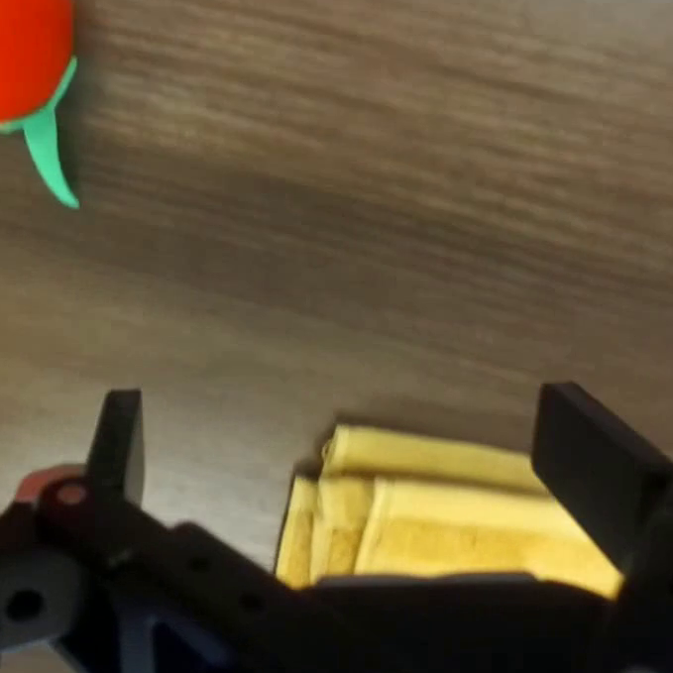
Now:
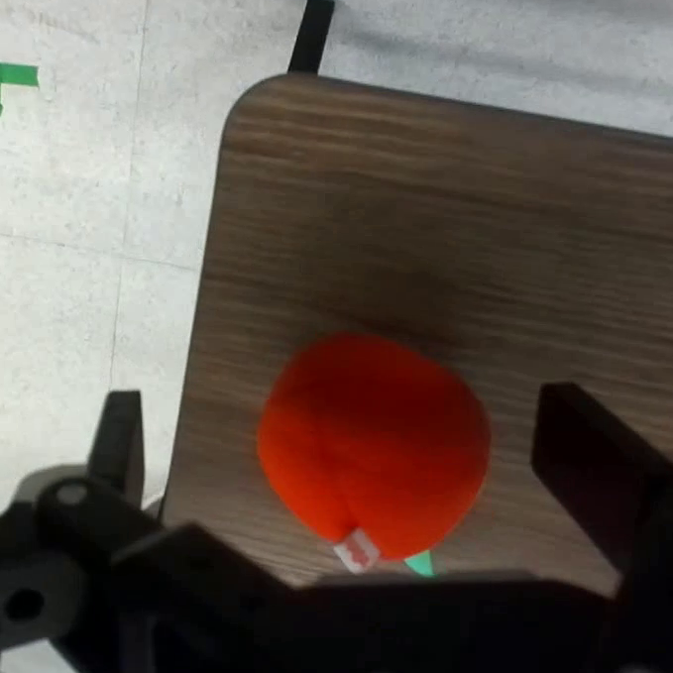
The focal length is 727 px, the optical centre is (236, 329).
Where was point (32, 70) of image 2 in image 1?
out of view
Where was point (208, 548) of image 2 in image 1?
on the gripper
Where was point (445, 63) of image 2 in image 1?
out of view
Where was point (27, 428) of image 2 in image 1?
out of view
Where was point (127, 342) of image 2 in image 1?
out of view
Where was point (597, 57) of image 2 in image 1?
out of view
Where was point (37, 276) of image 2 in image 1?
out of view
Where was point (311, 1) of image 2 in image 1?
out of view
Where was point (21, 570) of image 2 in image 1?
on the gripper
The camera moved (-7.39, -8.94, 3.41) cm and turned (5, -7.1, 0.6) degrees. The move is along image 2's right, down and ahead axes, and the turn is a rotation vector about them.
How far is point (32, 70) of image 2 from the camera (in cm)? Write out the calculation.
Match in image 1: out of view, so can't triangulate
Depth ≈ 80.6 cm
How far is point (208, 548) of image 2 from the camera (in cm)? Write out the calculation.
Match in image 1: it moves with the camera, so can't triangulate
Depth ≈ 9.3 cm
